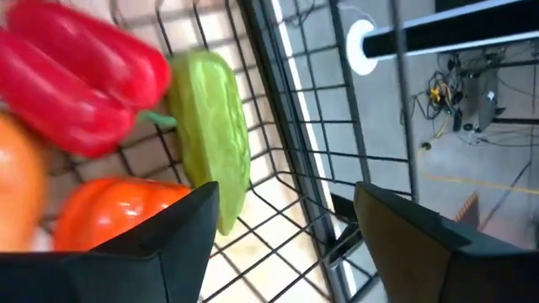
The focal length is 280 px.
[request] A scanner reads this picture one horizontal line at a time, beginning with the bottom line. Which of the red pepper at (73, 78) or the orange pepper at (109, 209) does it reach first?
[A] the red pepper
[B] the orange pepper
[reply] [B] the orange pepper
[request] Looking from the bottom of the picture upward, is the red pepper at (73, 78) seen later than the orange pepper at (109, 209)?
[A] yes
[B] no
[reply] [A] yes
